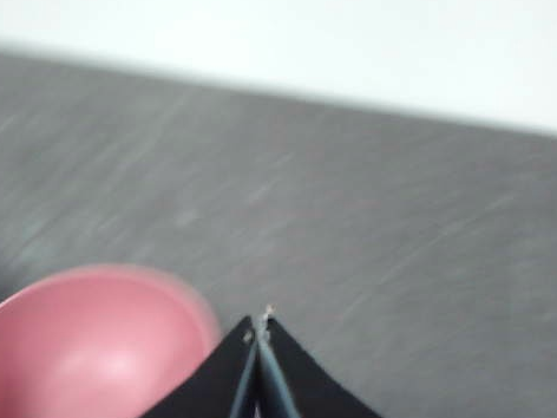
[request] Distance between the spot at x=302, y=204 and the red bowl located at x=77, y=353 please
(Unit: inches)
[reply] 11.6 inches
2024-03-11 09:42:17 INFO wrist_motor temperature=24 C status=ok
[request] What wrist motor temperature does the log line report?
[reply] The log line reports a wrist motor temperature of 24 C.
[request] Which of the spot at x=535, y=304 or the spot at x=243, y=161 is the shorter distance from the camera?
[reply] The spot at x=535, y=304
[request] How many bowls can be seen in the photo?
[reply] There is one bowl in view.
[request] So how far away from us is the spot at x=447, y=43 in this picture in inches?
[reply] 29.5 inches
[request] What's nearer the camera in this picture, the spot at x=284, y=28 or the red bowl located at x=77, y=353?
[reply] The red bowl located at x=77, y=353
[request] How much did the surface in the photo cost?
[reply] I can't tell the price of the surface from a photo.
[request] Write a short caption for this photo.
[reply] Pink bowl beside a dark gripper
